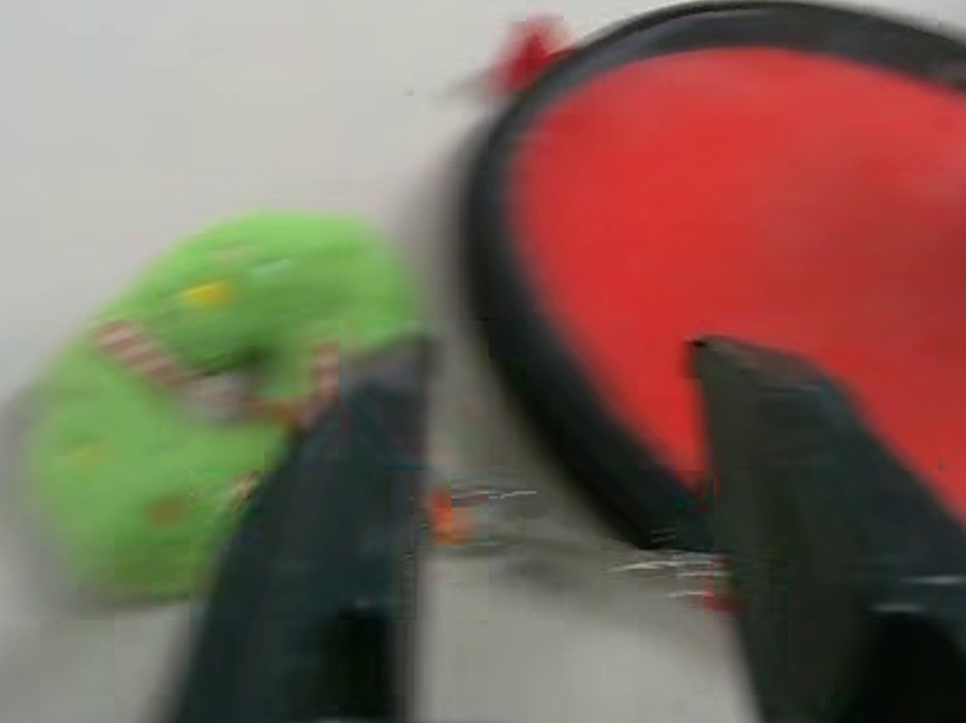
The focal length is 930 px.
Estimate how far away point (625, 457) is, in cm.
15.9
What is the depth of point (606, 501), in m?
0.16
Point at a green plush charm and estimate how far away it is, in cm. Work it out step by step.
Position in the image: (174, 401)
Edge pixels: (62, 550), (340, 219)
Apparent span = sqrt((340 - 62)^2 + (550 - 219)^2) = 432 px
Actual span: about 7.8 cm
Depth = focal length * actual span / apparent span = 930 * 7.8 / 432 = 16.8 cm
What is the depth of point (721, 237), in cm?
22.5
